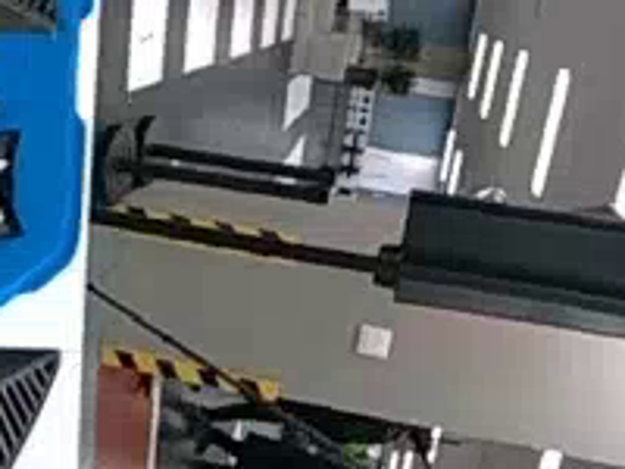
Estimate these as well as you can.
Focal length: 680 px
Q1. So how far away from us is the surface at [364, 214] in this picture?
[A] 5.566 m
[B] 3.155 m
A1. [B] 3.155 m

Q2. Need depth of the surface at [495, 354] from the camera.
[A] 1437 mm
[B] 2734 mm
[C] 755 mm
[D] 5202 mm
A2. [B] 2734 mm

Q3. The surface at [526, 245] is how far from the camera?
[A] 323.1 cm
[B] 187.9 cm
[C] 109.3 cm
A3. [B] 187.9 cm

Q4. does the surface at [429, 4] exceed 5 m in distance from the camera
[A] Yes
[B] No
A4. [A] Yes

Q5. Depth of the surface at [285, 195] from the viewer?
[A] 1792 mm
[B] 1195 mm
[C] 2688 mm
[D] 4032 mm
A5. [C] 2688 mm

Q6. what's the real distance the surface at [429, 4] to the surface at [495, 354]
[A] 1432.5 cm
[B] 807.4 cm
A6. [B] 807.4 cm

